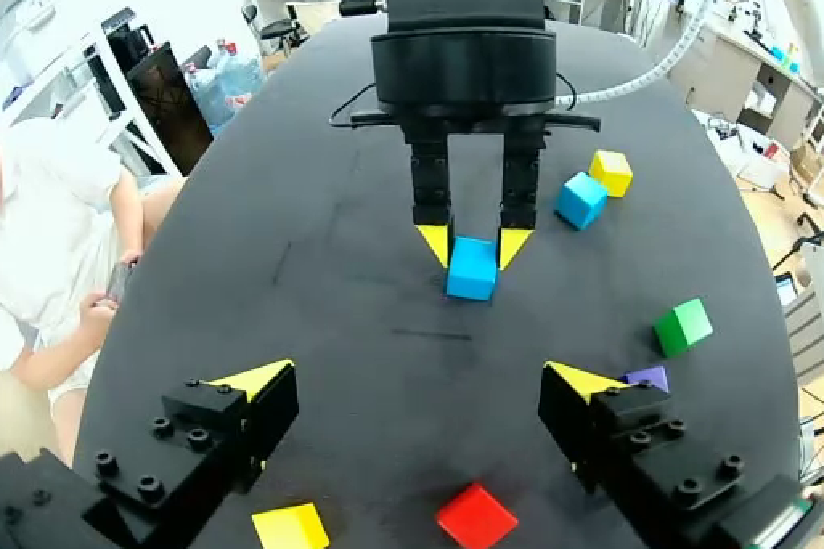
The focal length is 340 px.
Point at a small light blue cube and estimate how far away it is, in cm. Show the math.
Pixel: (474, 260)
Opposite edges: (468, 297), (478, 240)
Span in the image = sqrt((478 - 468)^2 + (297 - 240)^2) = 58 px
Physical span ≈ 3.8 cm
Distance from the camera = focal length * physical span / span in the image = 340 * 3.8 / 58 = 22.3 cm
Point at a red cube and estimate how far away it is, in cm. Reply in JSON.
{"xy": [474, 517], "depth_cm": 12.7}
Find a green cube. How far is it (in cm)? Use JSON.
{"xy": [685, 325], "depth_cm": 17.2}
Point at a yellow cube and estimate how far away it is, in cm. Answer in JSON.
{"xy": [611, 167], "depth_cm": 25.7}
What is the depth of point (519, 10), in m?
0.11
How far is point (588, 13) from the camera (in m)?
2.04
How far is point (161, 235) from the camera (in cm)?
28.9
